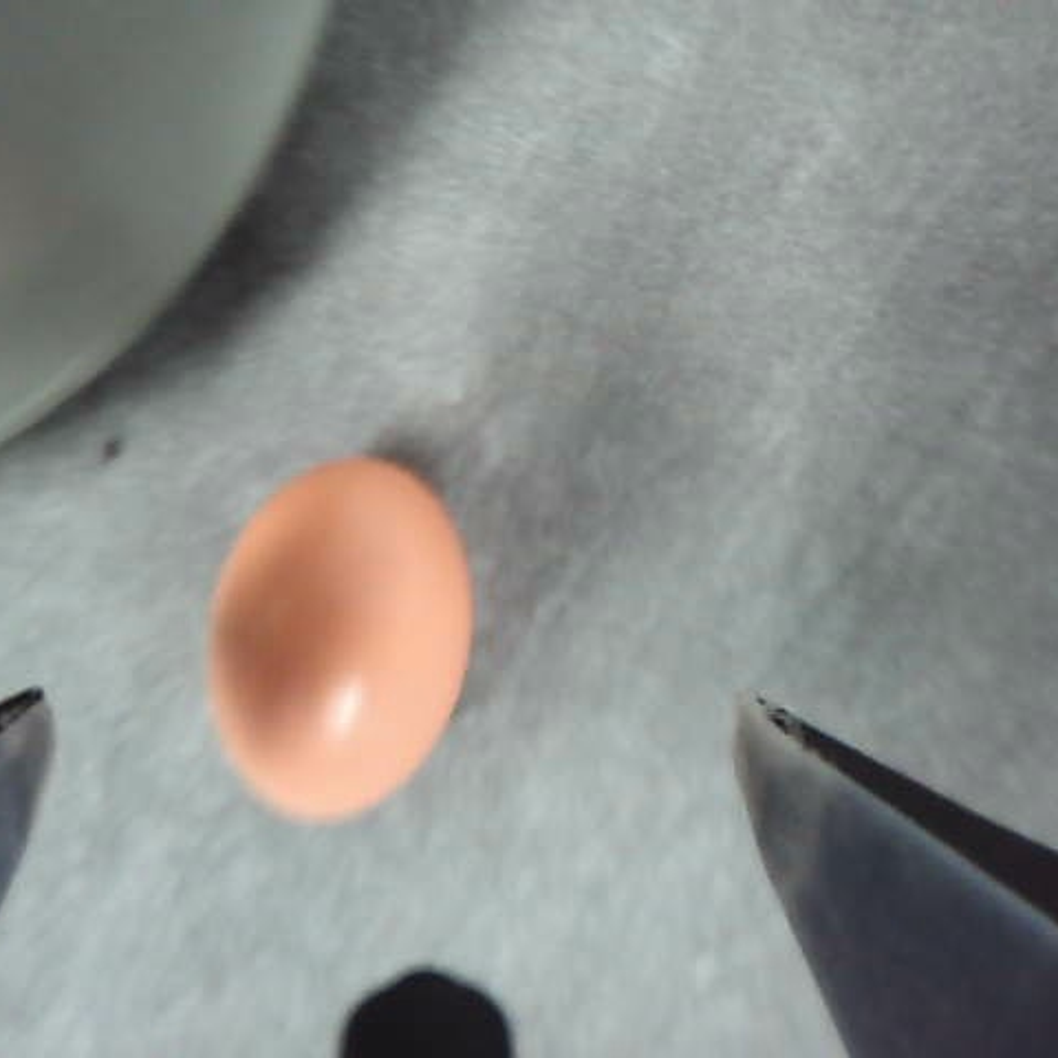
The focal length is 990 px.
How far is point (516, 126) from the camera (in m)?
0.191
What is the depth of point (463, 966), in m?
0.183
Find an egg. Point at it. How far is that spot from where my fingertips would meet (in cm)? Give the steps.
Where the fingertips would meet: at (413, 717), depth: about 13.4 cm
Egg: at (342, 635), depth: about 15.5 cm
Ahead = object depth - fingertip depth = 15.5 - 13.4 = 2.1 cm
Right of the fingertips: about -1.1 cm
Down from the fingertips: about -0.9 cm
Total distance = sqrt(ahead^2 + right^2 + down^2) = sqrt(2.1^2 + (-1.1)^2 + (-0.9)^2) = 2.5 cm
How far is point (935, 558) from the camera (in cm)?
17.5
